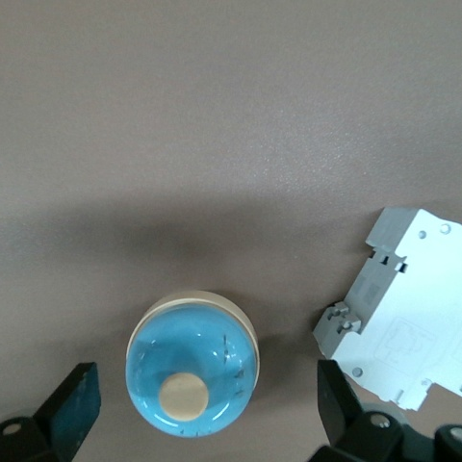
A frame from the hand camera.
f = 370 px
If you packed items into a bag while scanning the picture left to right, would the white breaker go in after the blue bell? yes
Is it accurate to tell a viewer of this photo that the blue bell sits on the left side of the white breaker? yes
